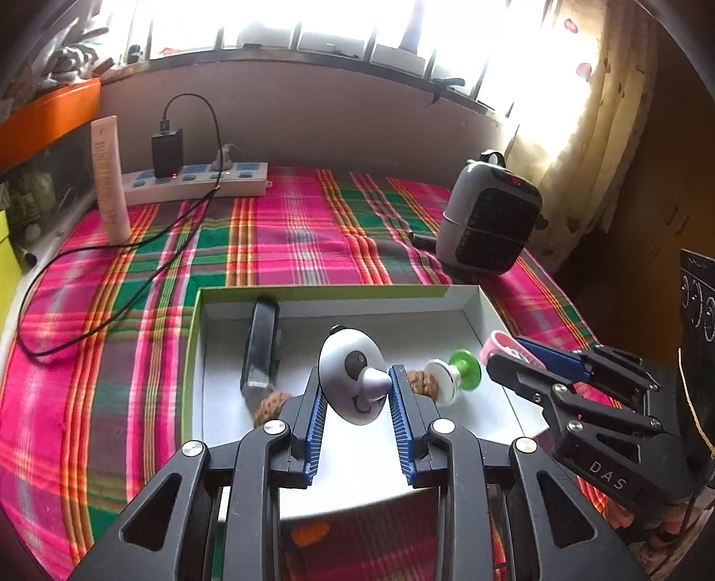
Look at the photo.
Give the depth of the power strip near (195, 181) relative to the camera.
11.6 in.
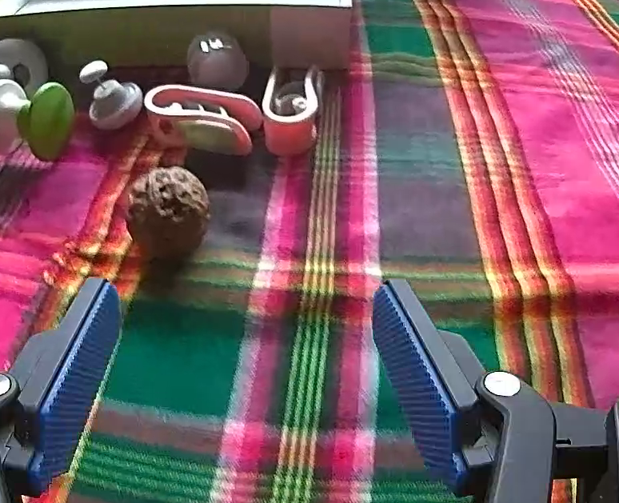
Give the depth of the panda-face disc near (11, 61) relative to the camera.
7.9 in.
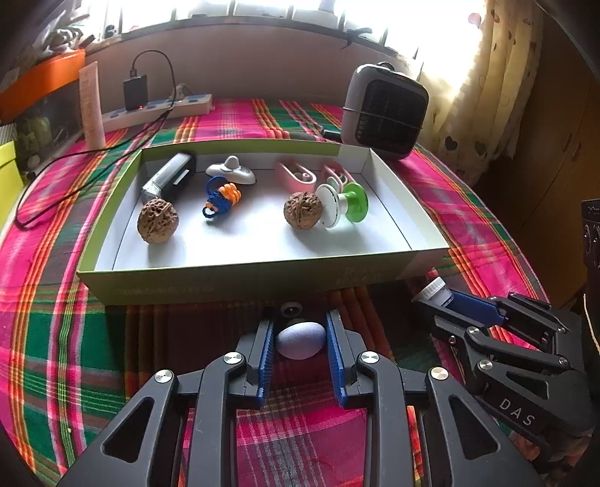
Give the depth of the small jar near (435, 291) relative to the camera.
5.1 in.
